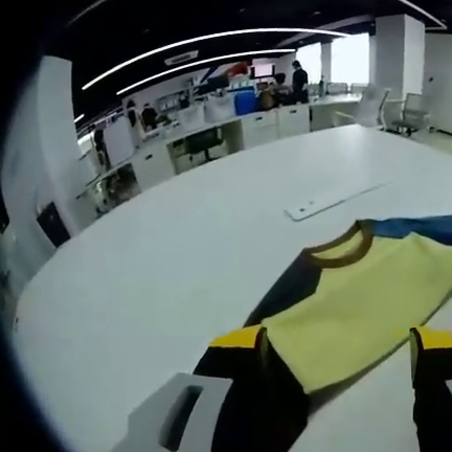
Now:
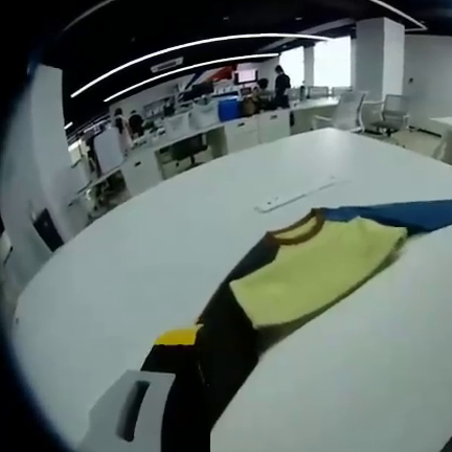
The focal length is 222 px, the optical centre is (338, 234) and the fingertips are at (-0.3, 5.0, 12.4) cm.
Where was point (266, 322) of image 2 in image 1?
[319, 385]
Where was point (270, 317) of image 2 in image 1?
[323, 374]
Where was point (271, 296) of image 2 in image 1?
[319, 341]
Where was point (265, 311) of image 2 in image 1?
[314, 363]
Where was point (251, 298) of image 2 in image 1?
[294, 346]
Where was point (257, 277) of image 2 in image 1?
[298, 315]
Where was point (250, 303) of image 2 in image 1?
[293, 355]
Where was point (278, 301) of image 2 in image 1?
[329, 348]
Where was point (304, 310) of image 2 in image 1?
[365, 360]
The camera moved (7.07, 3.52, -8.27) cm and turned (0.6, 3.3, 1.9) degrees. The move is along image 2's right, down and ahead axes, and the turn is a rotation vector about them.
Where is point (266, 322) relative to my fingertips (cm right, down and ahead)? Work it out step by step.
Match in image 1: (319, 385)
Lens distortion: too large to triangulate
Depth by eye ~ 26.0 cm
Right of the camera ~ -9.3 cm
Down from the camera ~ 11.4 cm
Offset = (right, down, depth) - fingertips = (-9.3, 11.4, 26.0) - (-0.3, 5.0, 12.4) = (-9.0, 6.4, 13.6) cm
Between the fingers? no
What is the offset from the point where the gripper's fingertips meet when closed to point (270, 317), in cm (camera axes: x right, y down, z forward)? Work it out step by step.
Match in image 1: (323, 374)
Lens distortion: too large to triangulate
Depth by eye ~ 27.7 cm
Right of the camera ~ -9.2 cm
Down from the camera ~ 11.3 cm
Offset = (right, down, depth) - fingertips = (-9.2, 11.3, 27.7) - (-0.3, 5.0, 12.4) = (-8.9, 6.3, 15.3) cm
Between the fingers? no
